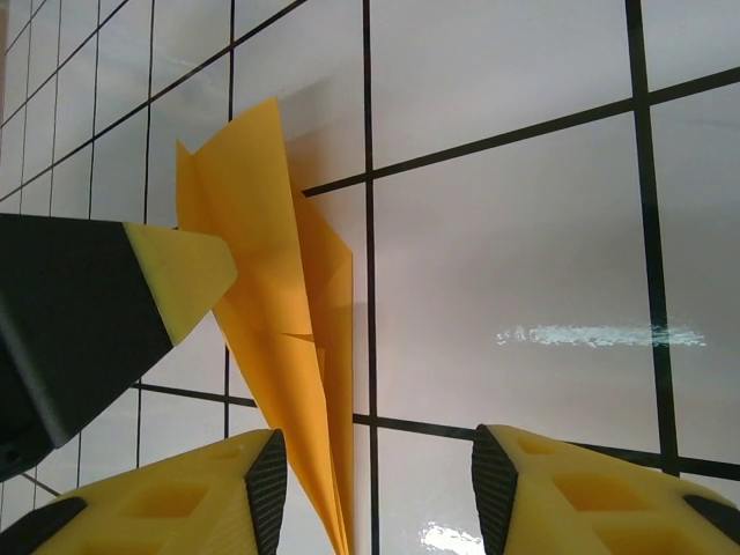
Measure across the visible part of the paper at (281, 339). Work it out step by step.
Actual size ≈ 5.2 cm
Opposite edges: (237, 361), (350, 306)
Size in pixels = √((350 − 237)² + (361 − 306)²) = 126 px
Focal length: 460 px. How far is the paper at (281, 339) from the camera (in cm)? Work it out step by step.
Distance = focal length × actual size ÷ size in pixels = 460 × 5.2 ÷ 126 = 19.0 cm
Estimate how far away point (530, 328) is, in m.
0.146
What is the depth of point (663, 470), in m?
0.121
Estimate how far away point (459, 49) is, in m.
0.168
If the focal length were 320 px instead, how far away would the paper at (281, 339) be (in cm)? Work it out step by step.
Distance = focal length × actual size ÷ size in pixels = 320 × 5.2 ÷ 126 = 13.2 cm
